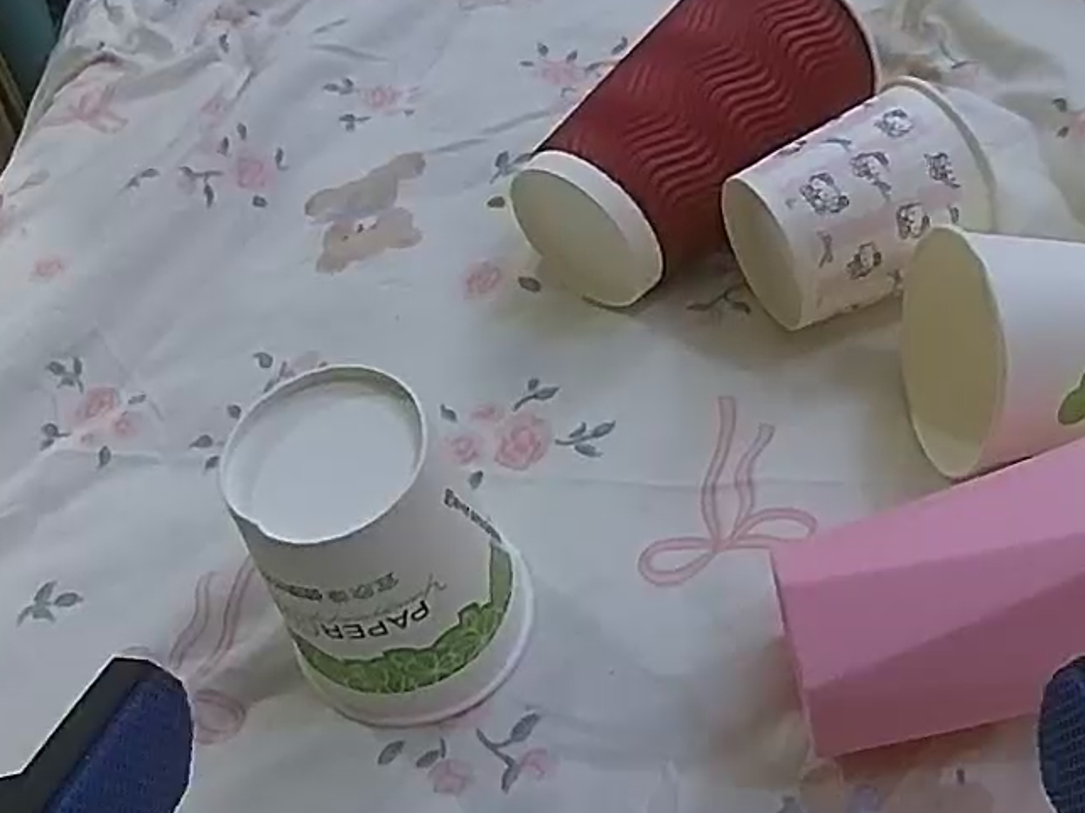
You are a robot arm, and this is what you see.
1. Determine the physical width of the white paper cup at (397, 586). A rough figure will do. Tell me briefly.
Somewhere near 5cm.
2. Depth reading at the white paper cup at (397, 586)? A rough figure will do. Answer in a sentence.
The white paper cup at (397, 586) sits about 23cm away.
